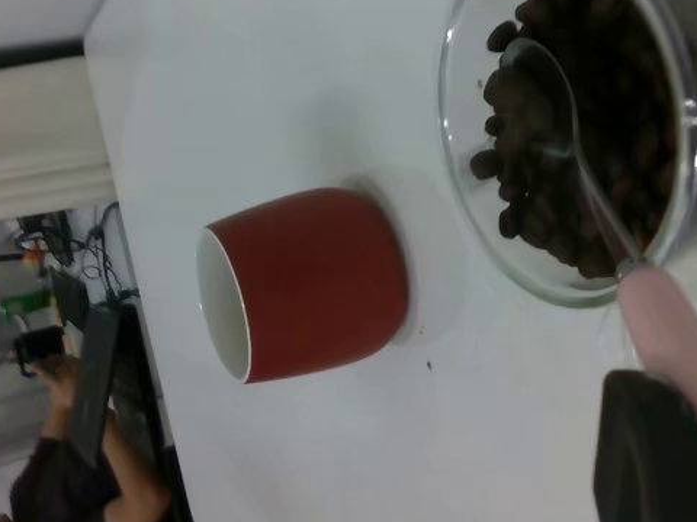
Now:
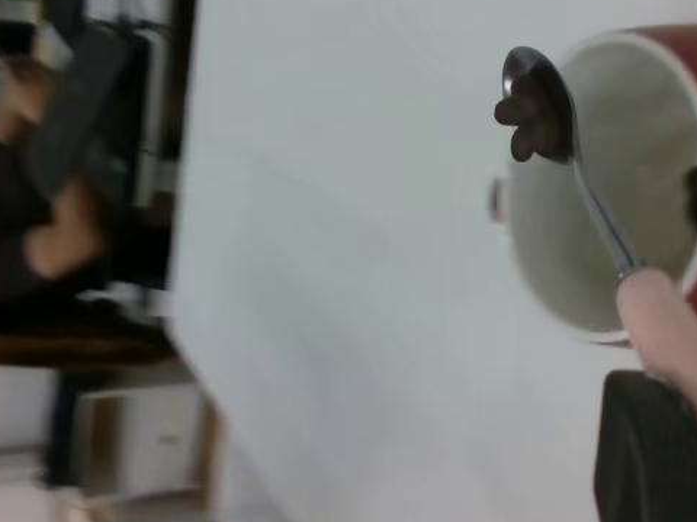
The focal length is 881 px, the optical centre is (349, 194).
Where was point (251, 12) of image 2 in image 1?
[160, 261]
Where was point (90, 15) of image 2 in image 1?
[92, 301]
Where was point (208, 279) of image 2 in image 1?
[202, 473]
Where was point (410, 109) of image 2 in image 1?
hidden
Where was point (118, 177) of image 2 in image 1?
[145, 428]
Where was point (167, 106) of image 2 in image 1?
hidden
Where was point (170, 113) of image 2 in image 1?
hidden
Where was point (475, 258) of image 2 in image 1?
hidden
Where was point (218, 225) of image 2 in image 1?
[194, 427]
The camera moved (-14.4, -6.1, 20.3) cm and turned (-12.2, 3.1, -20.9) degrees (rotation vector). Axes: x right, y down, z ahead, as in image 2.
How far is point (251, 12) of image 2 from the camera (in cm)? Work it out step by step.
In image 1: (160, 261)
Lens distortion: small
Without the rotation = (160, 261) rotated by (12.2, -3.1, 20.9) degrees = (130, -7)
Disparity in x = 130 - 251 = -121 px
Pixels from centre = 130 - 349 = -219 px
Depth = (focal length * move right - pixels from centre * move ahead) / disparity = (881 * (-14.4) - (-219) * 20.3) / (-121) = (-12686.4 - (-4445.7)) / (-121) = -8240.7 / (-121) = 68.1 cm
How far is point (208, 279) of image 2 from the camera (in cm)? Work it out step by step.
In image 1: (202, 473)
Lens distortion: small
Without the rotation = (202, 473) rotated by (12.2, -3.1, 20.9) degrees = (105, 206)
Disparity in x = 105 - 208 = -103 px
Pixels from centre = 105 - 349 = -244 px
Depth = (focal length * move right - pixels from centre * move ahead) / disparity = (881 * (-14.4) - (-244) * 20.3) / (-103) = (-12686.4 - (-4953.2)) / (-103) = -7733.2 / (-103) = 75.1 cm
